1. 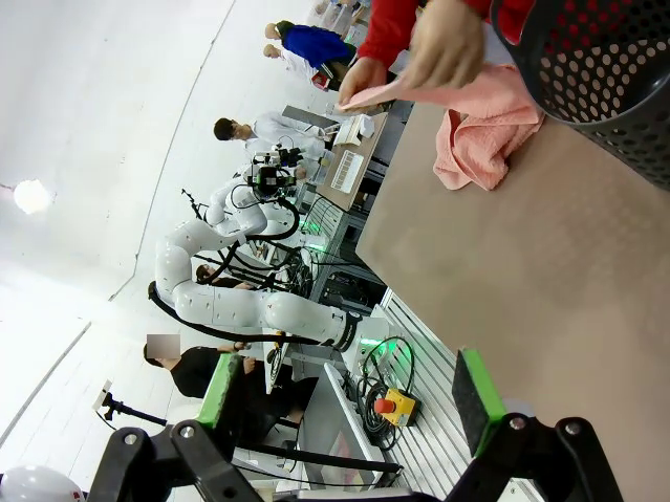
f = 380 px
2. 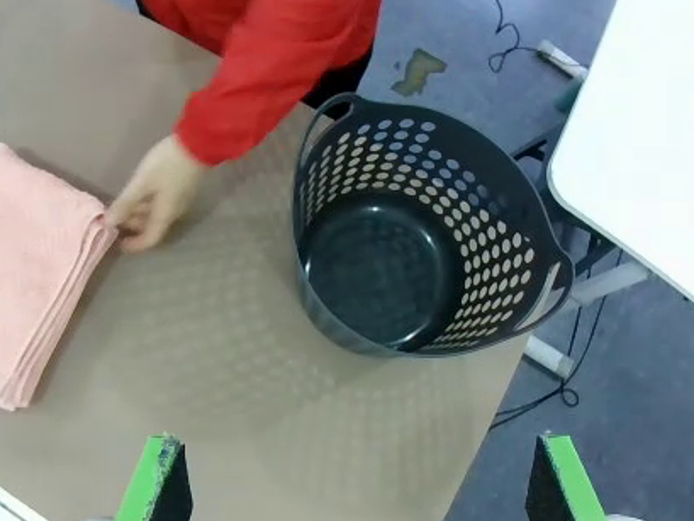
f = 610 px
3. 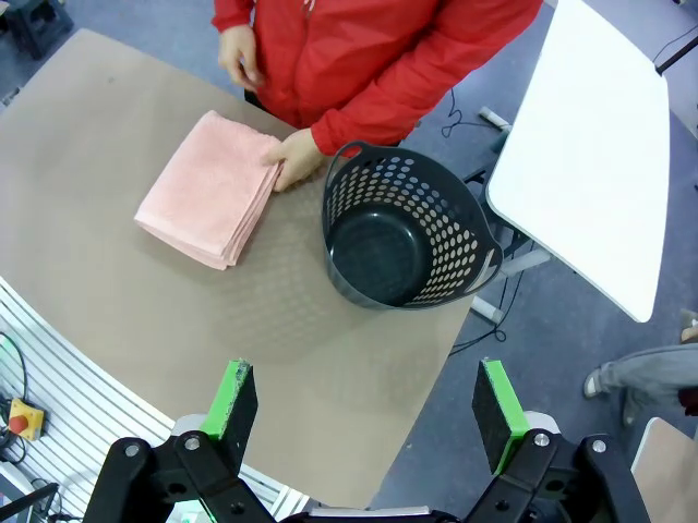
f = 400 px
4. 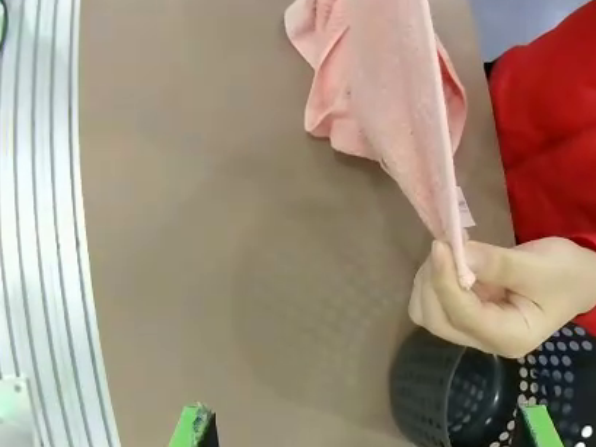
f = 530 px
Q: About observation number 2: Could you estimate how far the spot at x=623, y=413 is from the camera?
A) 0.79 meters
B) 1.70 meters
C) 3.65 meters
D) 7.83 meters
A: B) 1.70 meters
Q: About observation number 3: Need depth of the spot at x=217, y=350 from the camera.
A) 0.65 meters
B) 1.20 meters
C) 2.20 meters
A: A) 0.65 meters
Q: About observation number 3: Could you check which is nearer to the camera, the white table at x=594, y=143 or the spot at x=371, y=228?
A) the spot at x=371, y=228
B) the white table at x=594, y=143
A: A) the spot at x=371, y=228
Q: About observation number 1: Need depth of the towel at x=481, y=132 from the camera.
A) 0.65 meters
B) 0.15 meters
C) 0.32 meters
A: A) 0.65 meters
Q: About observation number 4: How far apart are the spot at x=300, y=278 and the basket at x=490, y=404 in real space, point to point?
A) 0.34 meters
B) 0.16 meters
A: A) 0.34 meters
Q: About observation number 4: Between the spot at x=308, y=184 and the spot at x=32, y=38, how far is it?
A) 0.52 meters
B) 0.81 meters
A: A) 0.52 meters
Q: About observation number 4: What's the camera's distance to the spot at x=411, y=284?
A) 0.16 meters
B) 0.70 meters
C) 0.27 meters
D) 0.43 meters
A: B) 0.70 meters
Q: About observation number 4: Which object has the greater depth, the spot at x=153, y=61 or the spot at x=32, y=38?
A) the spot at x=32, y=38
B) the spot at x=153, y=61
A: A) the spot at x=32, y=38
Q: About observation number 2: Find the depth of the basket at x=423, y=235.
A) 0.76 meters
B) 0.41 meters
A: A) 0.76 meters
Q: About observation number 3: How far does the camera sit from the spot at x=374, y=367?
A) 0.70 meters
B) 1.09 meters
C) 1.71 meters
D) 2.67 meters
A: A) 0.70 meters
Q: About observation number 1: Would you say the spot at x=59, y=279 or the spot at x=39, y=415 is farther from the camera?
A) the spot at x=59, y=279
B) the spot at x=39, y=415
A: A) the spot at x=59, y=279
